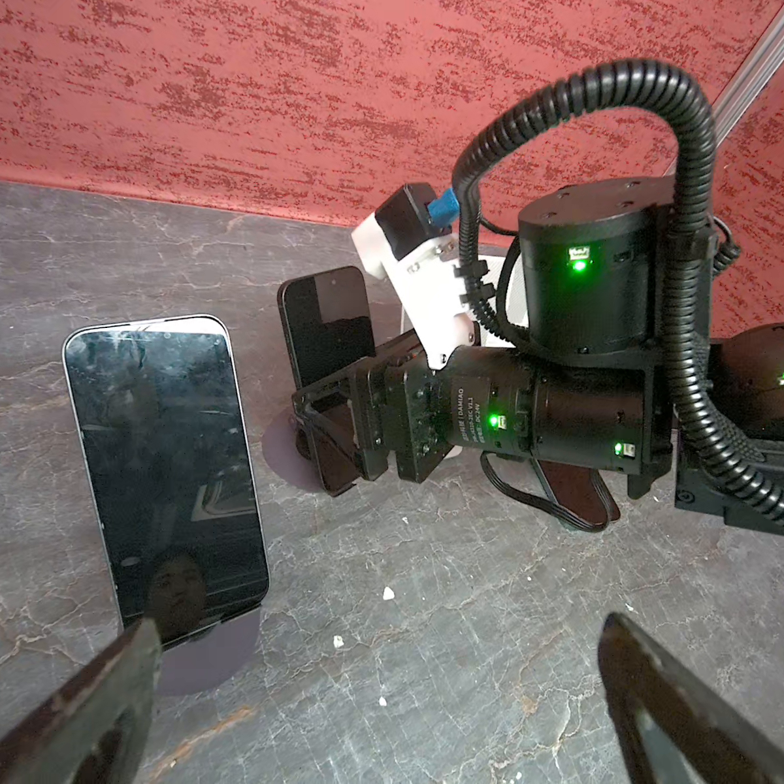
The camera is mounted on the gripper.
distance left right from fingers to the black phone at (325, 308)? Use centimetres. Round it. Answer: 3 cm to the left
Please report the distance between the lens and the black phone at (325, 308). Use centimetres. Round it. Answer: around 31 cm
